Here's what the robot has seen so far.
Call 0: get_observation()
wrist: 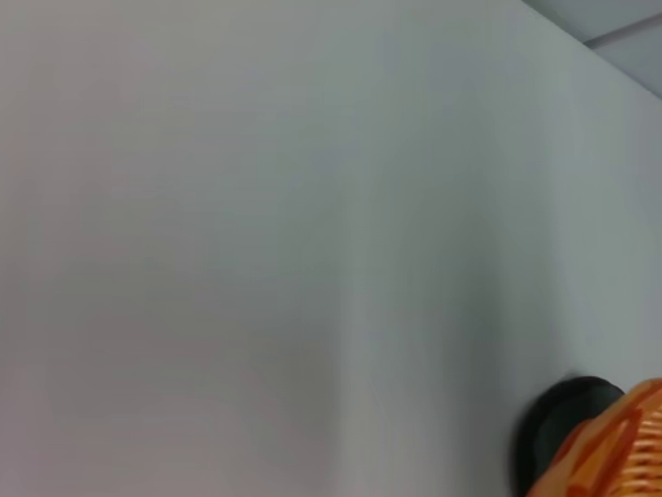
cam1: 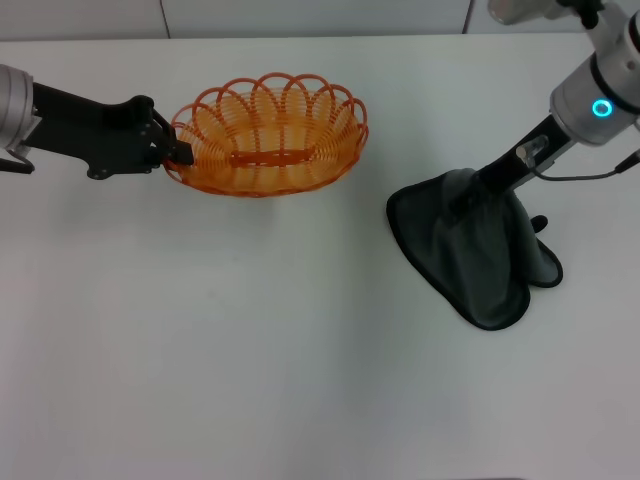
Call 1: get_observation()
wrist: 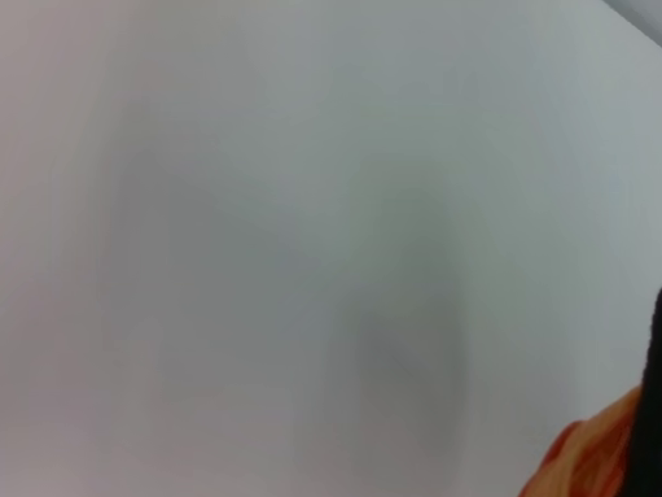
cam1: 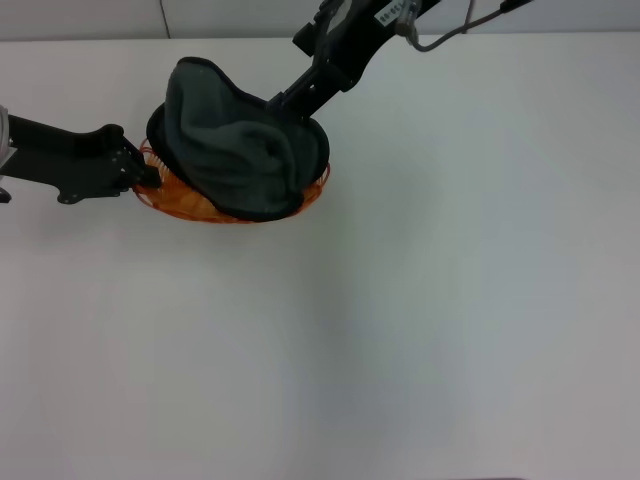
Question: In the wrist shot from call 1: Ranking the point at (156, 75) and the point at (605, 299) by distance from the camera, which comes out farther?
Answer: The point at (605, 299)

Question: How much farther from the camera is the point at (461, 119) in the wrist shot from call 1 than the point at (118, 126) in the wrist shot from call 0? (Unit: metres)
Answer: 0.075 m

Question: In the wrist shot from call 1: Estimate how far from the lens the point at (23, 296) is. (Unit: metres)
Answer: Approx. 0.257 m

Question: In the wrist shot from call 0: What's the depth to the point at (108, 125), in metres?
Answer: Approx. 0.298 m

